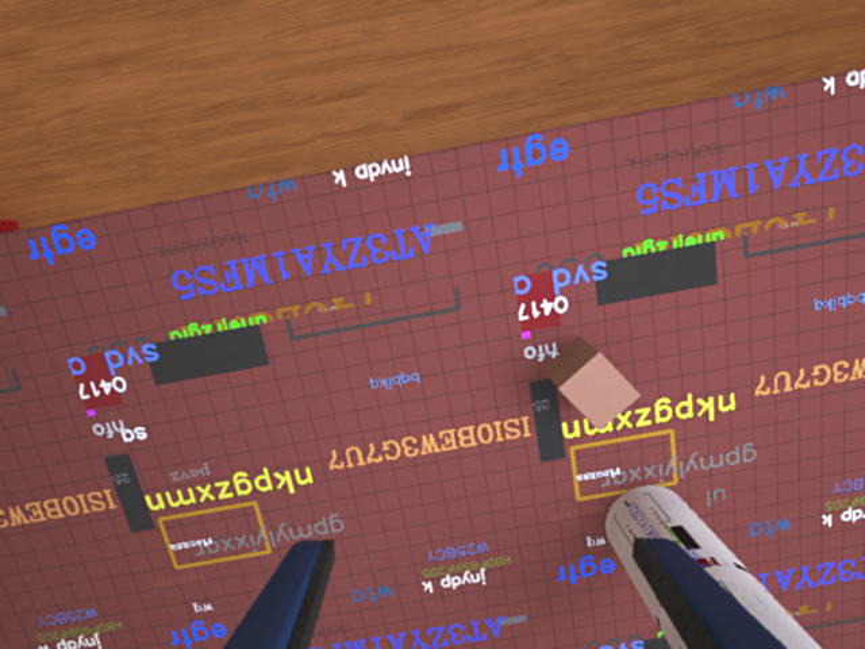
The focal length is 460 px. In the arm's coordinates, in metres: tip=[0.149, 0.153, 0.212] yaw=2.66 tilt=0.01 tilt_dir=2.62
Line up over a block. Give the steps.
Block: at (591, 381)
Going straight down, the gripper lands at: (445, 335)
Offset right in the image ≈ 0.075 m
Offset up in the image ≈ -0.017 m
Image right, in the arm's axes = (cos(yaw), sin(yaw)) = (cos(2.66), sin(2.66)) = (-0.886, 0.463)
Image up, in the arm's axes = (-sin(yaw), cos(yaw)) = (-0.463, -0.886)
Move = offset right * image right + offset up * image up = 0.075 * (-0.886, 0.463) + (-0.017) * (-0.463, -0.886) = (-0.059, 0.050) m
Target = tip + move = (0.149, 0.153) + (-0.059, 0.050) = (0.090, 0.203) m
Distance to move = sqrt((-0.059)^2 + 0.050^2) = 0.077 m
Lined up to begin with (within 0.02 m)? 0.077 >= 0.02, so no
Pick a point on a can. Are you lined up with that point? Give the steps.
Can: at (694, 536)
Going straight down, the gripper lands at: (445, 335)
Offset right in the image ≈ 0.129 m
Offset up in the image ≈ -0.097 m
Image right, in the arm's axes = (cos(yaw), sin(yaw)) = (cos(2.66), sin(2.66)) = (-0.886, 0.463)
Image up, in the arm's axes = (-sin(yaw), cos(yaw)) = (-0.463, -0.886)
Move = offset right * image right + offset up * image up = 0.129 * (-0.886, 0.463) + (-0.097) * (-0.463, -0.886) = (-0.069, 0.146) m
Target = tip + move = (0.149, 0.153) + (-0.069, 0.146) = (0.080, 0.299) m
Distance to move = sqrt((-0.069)^2 + 0.146^2) = 0.161 m
Lined up (within 0.02 m)? 0.161 >= 0.02, so no
